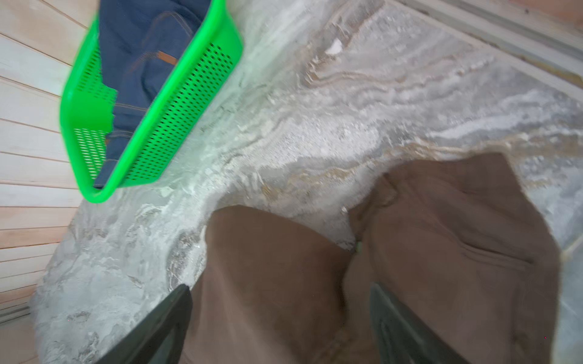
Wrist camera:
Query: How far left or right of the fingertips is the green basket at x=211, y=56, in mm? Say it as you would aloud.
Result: eighty-six millimetres left
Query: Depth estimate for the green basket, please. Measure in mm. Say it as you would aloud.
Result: two hundred seventy-eight millimetres
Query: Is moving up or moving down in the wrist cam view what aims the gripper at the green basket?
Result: up
